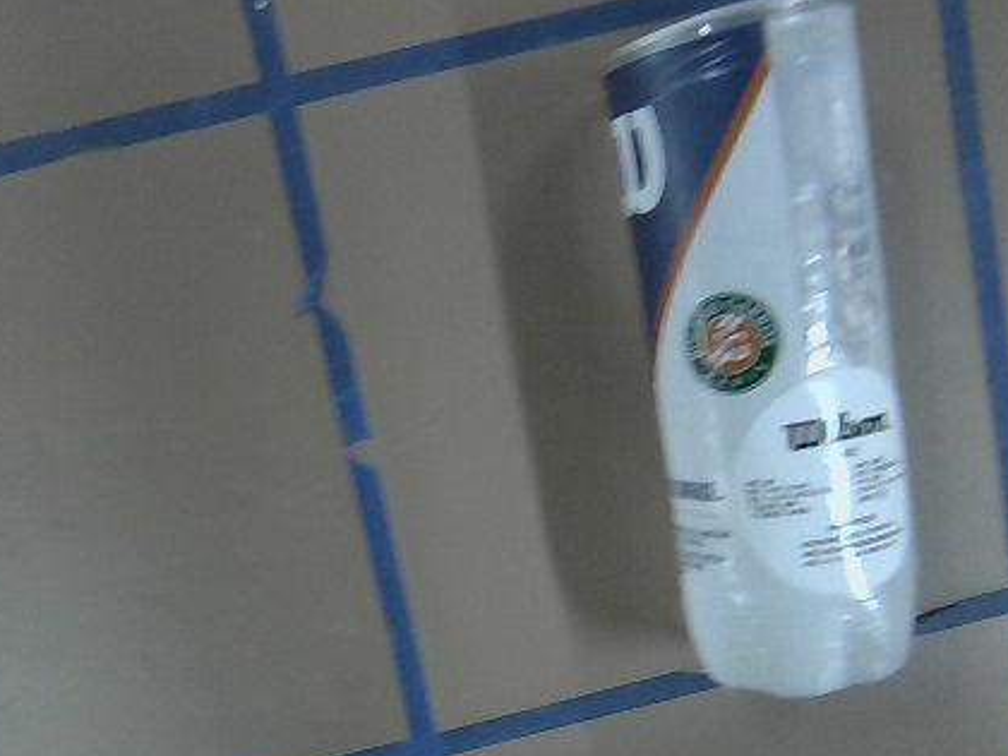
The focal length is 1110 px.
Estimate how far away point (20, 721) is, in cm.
40.8
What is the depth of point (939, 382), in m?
0.412
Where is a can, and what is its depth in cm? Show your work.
Pixel: (740, 102)
Edges: (655, 359), (888, 331)
Span in the image = √((888 − 655)² + (359 − 331)²) = 235 px
Physical span ≈ 7.0 cm
Distance from the camera = focal length × physical span ÷ span in the image = 1110 × 7.0 ÷ 235 = 33.1 cm
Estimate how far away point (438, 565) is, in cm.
41.0
